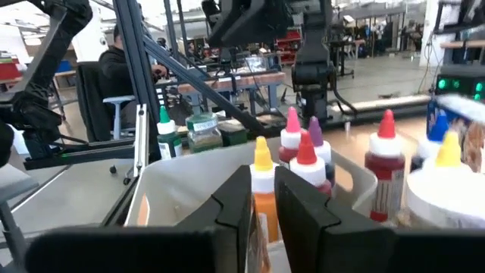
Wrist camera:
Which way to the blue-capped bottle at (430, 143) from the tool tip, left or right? right
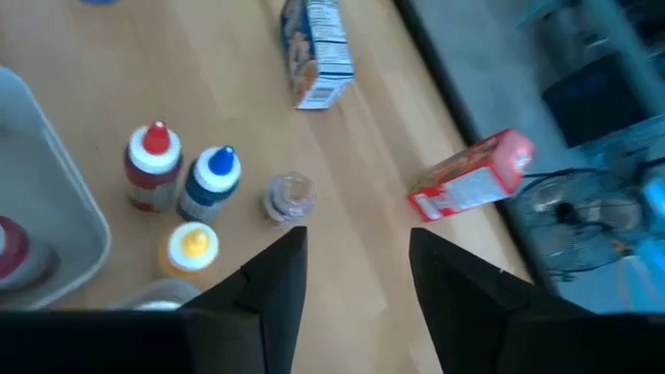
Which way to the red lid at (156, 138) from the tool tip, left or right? left
